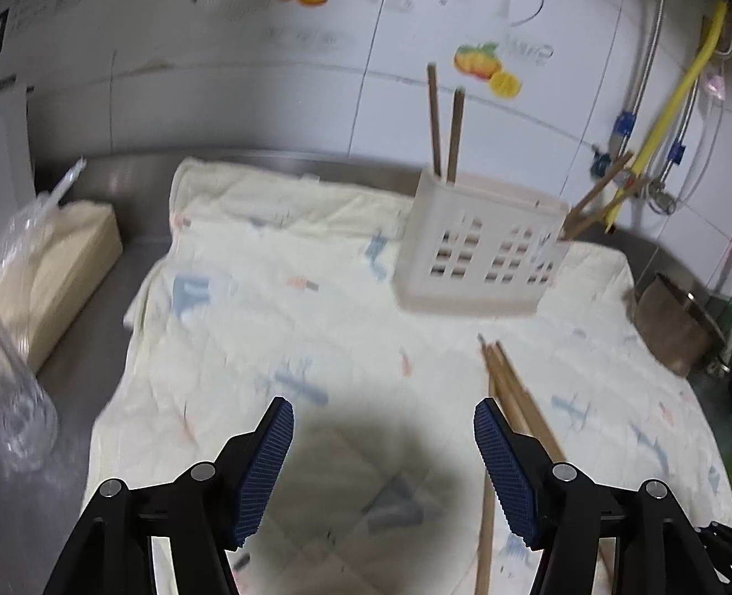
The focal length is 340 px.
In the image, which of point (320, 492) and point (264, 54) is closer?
point (320, 492)

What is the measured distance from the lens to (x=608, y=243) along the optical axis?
49.7 centimetres

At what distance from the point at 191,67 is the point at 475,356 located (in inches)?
18.15

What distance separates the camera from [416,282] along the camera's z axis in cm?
34.0

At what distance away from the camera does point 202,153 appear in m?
0.349

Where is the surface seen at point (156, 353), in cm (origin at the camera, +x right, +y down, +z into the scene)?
(-17.5, 4.4, 24.3)

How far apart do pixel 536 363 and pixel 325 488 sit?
25.2 cm

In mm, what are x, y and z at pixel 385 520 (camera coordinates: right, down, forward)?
(11, 141, 183)

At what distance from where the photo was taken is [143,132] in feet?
1.094

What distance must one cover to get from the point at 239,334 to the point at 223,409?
77 mm

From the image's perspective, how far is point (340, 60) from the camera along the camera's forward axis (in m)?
0.325

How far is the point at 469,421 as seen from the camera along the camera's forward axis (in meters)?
0.257

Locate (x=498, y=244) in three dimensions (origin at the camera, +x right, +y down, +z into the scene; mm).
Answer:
(129, -54, 315)

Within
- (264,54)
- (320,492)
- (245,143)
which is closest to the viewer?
(320,492)

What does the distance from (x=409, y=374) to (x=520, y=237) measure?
174 millimetres

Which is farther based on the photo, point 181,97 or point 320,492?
point 181,97

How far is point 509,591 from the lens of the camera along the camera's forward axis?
0.468 feet

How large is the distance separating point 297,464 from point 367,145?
360mm

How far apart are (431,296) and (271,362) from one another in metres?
0.174

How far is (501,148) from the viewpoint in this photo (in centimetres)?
41.2

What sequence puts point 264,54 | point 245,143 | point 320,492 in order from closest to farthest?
point 320,492, point 264,54, point 245,143

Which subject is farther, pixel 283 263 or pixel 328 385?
pixel 283 263

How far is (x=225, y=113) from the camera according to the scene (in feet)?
1.134
